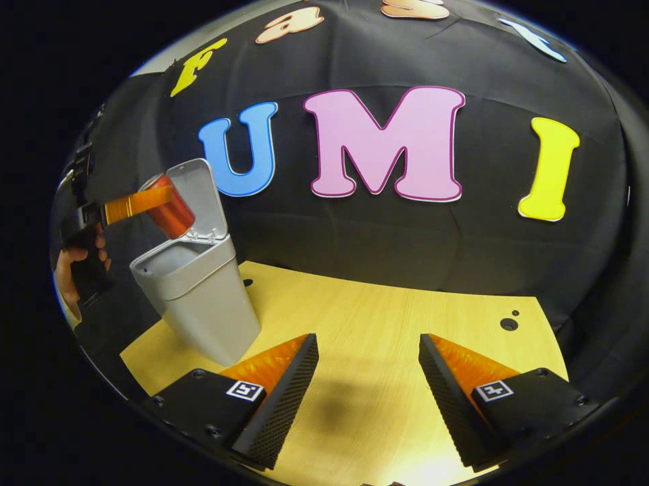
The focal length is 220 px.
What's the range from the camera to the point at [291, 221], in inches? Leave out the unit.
22.9

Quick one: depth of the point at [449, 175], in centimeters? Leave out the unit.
34.6

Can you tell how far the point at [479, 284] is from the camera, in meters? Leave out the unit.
0.443

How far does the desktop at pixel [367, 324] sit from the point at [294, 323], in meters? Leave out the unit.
0.176

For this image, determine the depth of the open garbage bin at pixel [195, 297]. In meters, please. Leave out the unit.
0.314

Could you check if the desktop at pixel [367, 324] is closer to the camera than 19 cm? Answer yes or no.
no

